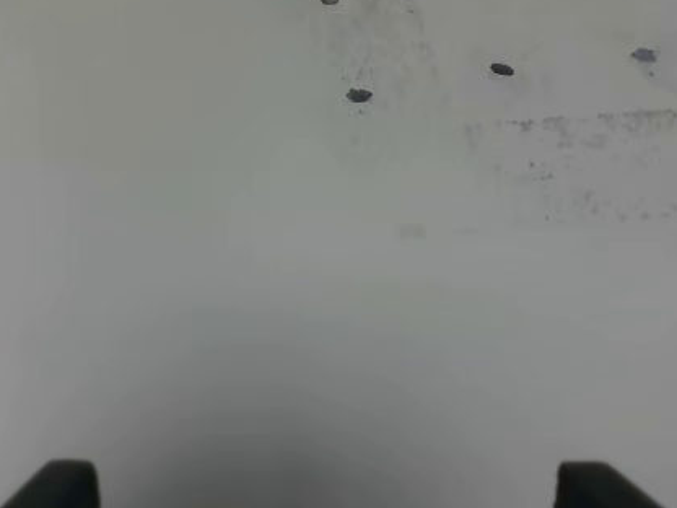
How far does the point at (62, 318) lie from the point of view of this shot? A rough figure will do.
15 in
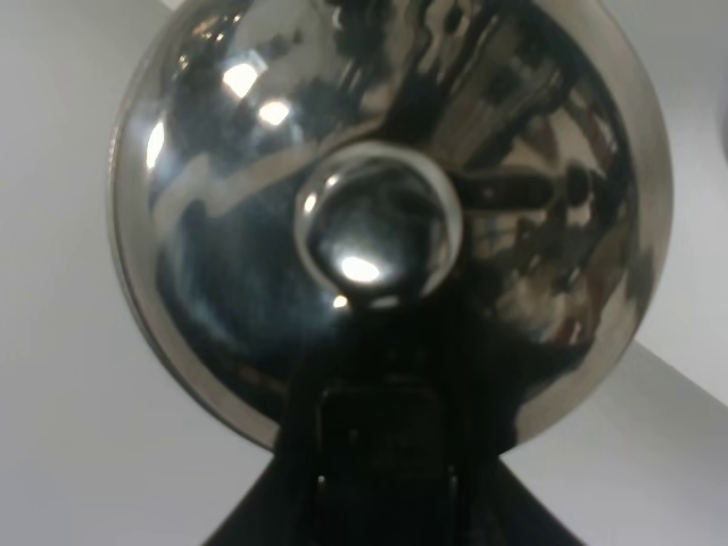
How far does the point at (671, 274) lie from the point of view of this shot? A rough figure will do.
12 in
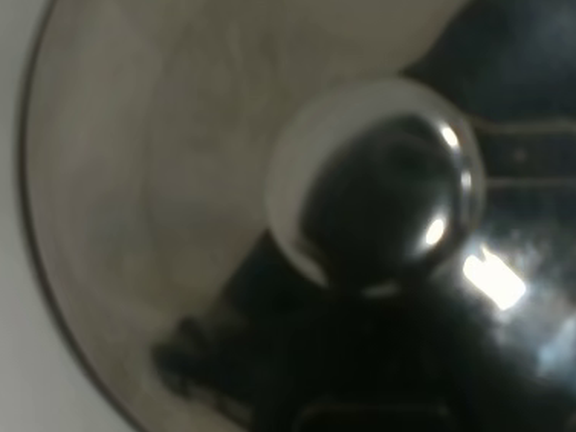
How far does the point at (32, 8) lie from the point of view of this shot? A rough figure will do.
8 in
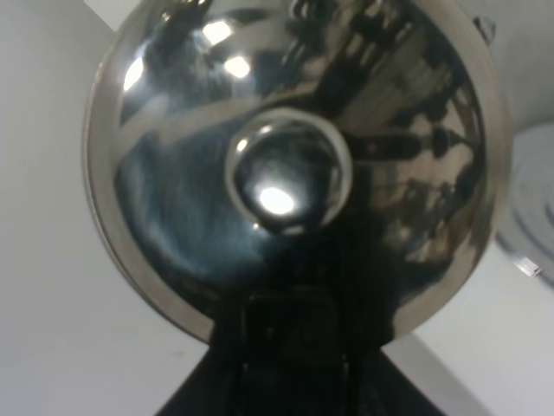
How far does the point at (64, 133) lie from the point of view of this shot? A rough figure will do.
15 in
